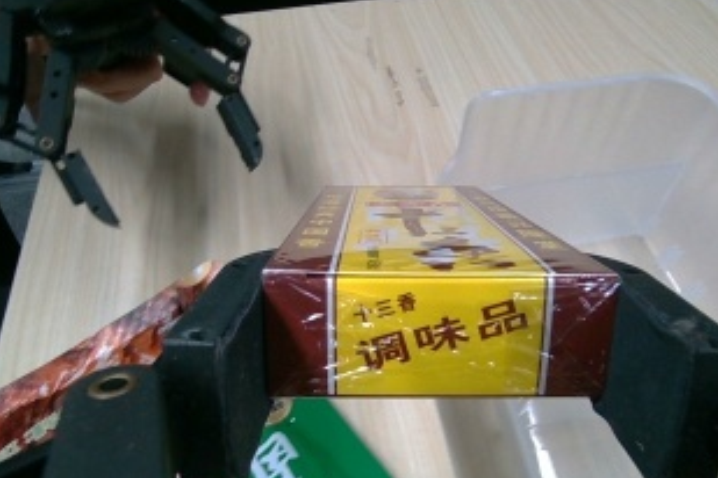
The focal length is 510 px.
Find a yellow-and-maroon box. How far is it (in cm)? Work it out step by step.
Location: (435, 300)
Endpoints: (266, 291), (616, 291)
Size in pixels = 616 - 266 = 350 px
Actual size ≈ 5.3 cm
Depth = focal length × actual size / size in pixels = 510 × 5.3 / 350 = 7.7 cm
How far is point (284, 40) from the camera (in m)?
0.443
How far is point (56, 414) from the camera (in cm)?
24.1
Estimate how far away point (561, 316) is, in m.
0.077
